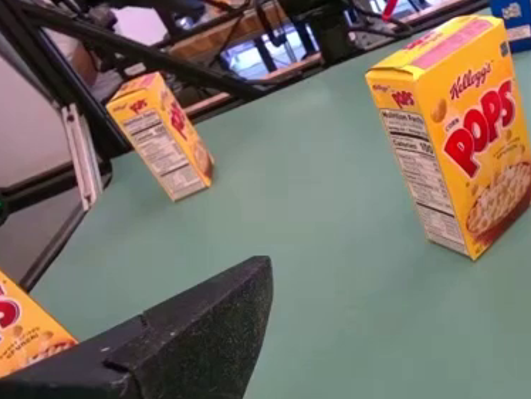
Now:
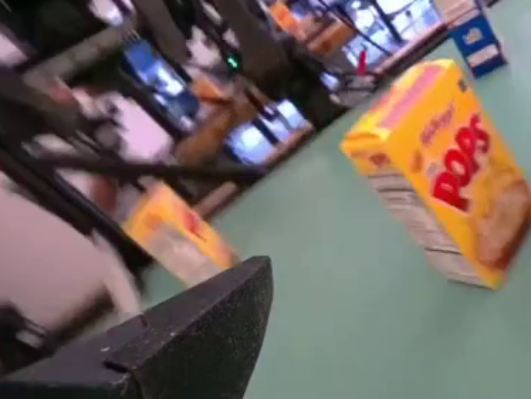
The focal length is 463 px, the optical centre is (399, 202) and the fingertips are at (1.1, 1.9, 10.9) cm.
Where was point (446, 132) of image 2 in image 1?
[476, 91]
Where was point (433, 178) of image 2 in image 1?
[451, 133]
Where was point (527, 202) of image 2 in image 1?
[529, 185]
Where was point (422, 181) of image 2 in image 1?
[439, 132]
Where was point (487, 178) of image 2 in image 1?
[500, 149]
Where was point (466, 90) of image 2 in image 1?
[506, 55]
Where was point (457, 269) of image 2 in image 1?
[444, 231]
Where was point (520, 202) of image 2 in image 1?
[522, 183]
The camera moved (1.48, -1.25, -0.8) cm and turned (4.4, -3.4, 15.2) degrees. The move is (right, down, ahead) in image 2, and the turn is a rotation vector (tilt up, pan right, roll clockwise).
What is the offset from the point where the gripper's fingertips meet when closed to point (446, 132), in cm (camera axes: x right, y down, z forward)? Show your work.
In image 1: (476, 91)
Lens distortion: small
Corrected for the turn = (476, 91) rotated by (-4.4, 3.4, -15.2) degrees = (476, 107)
Disparity in x = 476 - 446 = 30 px
Pixels from centre = 476 - 399 = 77 px
Depth = (focal length * move right - pixels from centre * move ahead) / disparity = (463 * 1.48 - 77 * (-0.8)) / 30 = (685.24 - (-61.6)) / 30 = 746.84 / 30 = 24.9 cm
Right of the camera = (x - centre x) * depth / focal length = (446 - 399) * 24.9 / 463 = 2.5 cm
Down from the camera = (y - centre y) * depth / focal length = (132 - 202) * 24.9 / 463 = -3.8 cm
Offset = (right, down, depth) - fingertips = (2.5, -3.8, 24.9) - (1.1, 1.9, 10.9) = (1.4, -5.7, 14.0) cm
Between the fingers? no
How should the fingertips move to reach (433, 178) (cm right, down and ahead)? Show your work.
In image 1: (451, 133)
Lens distortion: small
Corrected for the turn = (451, 133) rotated by (-4.4, 3.4, -15.2) degrees = (463, 153)
Disparity in x = 463 - 433 = 30 px
Pixels from centre = 463 - 399 = 64 px
Depth = (focal length * move right - pixels from centre * move ahead) / disparity = (463 * 1.48 - 64 * (-0.8)) / 30 = (685.24 - (-51.2)) / 30 = 736.44 / 30 = 24.5 cm
Right of the camera = (x - centre x) * depth / focal length = (433 - 399) * 24.5 / 463 = 1.8 cm
Down from the camera = (y - centre y) * depth / focal length = (178 - 202) * 24.5 / 463 = -1.3 cm
Offset = (right, down, depth) - fingertips = (1.8, -1.3, 24.5) - (1.1, 1.9, 10.9) = (0.7, -3.2, 13.6) cm
Between the fingers? no
